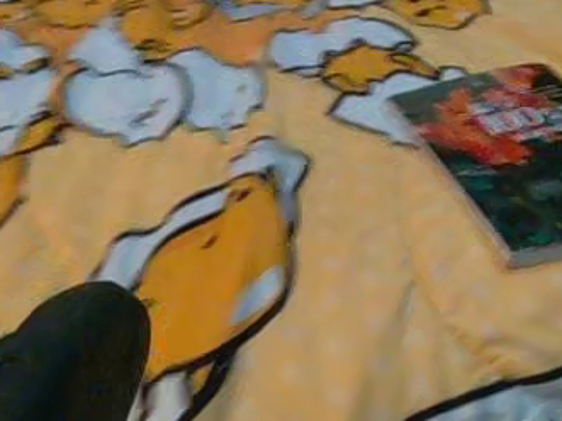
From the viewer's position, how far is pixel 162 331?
0.365 meters

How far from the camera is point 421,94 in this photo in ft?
1.842

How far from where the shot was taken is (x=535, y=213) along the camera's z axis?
43.8 centimetres

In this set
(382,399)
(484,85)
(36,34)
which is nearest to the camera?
(382,399)

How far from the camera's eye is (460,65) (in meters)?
0.607

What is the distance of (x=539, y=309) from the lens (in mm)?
396

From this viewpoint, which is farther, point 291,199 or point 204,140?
point 204,140

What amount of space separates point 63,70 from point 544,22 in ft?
1.465

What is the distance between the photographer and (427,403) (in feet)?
1.167

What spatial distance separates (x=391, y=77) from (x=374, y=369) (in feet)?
1.018

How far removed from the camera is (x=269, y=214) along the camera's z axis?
0.436 meters

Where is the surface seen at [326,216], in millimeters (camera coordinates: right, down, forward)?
(30, 5, 446)

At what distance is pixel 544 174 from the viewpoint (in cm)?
46.9

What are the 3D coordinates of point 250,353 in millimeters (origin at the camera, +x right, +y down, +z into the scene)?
(-16, 75, 355)

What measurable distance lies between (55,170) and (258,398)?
0.258m

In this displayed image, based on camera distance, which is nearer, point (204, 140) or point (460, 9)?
point (204, 140)

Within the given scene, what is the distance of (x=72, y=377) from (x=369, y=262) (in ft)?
1.139

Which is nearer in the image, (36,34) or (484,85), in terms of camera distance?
(484,85)

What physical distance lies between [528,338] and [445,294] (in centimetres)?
5.3

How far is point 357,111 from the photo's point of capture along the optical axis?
552 mm

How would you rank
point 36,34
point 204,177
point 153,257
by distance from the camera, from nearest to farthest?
point 153,257, point 204,177, point 36,34

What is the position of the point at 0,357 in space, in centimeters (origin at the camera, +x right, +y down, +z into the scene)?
(-3.1, 1.7, 7.8)
